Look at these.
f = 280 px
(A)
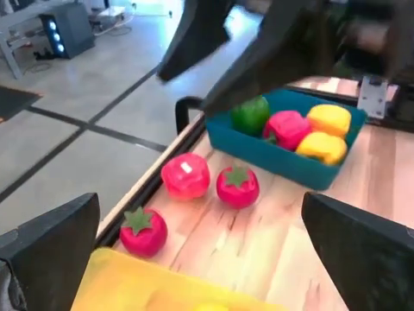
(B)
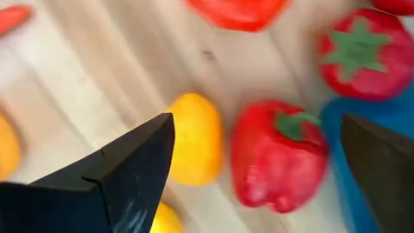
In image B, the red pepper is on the right.
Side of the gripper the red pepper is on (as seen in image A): right
